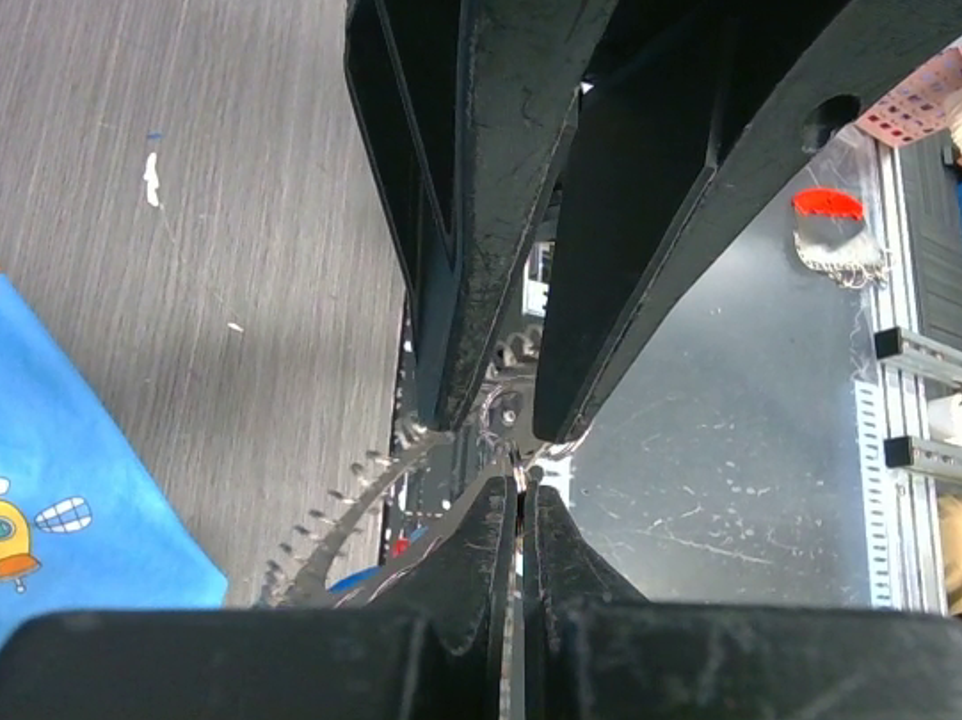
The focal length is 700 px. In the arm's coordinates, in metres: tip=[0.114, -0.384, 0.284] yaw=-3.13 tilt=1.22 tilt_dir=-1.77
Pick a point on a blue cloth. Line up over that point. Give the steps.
Blue cloth: pixel (64, 523)
Where the gripper would land: (269, 563)
Error right in the picture ≈ -0.095 m
Error up in the picture ≈ 0.013 m
Picture right, in the arm's axes = (cos(yaw), sin(yaw)) = (cos(-3.13), sin(-3.13)) = (-1.000, -0.012)
Picture up, in the arm's axes = (-sin(yaw), cos(yaw)) = (0.012, -1.000)
Move = error right × picture right + error up × picture up = -0.095 × (-1.000, -0.012) + 0.013 × (0.012, -1.000) = (0.095, -0.012) m
Target = tip + move = (0.114, -0.384) + (0.095, -0.012) = (0.209, -0.396) m
Distance to move = √(0.095² + (-0.012)²) = 0.096 m
Lined up before moving (within 0.02 m)? 0.096 ≥ 0.02, so no
